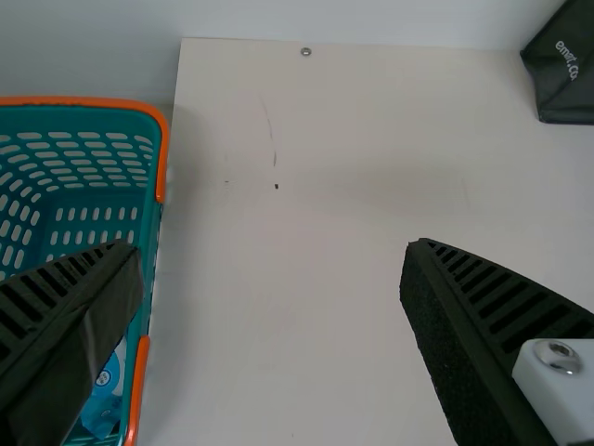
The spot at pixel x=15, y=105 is 4 centimeters above the work surface.
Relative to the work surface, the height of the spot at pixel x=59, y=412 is 30 centimeters.
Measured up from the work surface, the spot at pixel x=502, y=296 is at 30 centimeters.
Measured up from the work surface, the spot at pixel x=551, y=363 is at 32 centimeters.
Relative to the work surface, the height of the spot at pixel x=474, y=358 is 31 centimeters.
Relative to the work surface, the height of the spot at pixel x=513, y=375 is 32 centimeters.
